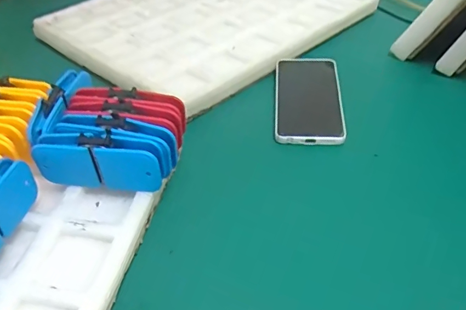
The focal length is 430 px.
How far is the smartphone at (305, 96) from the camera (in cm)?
52.7
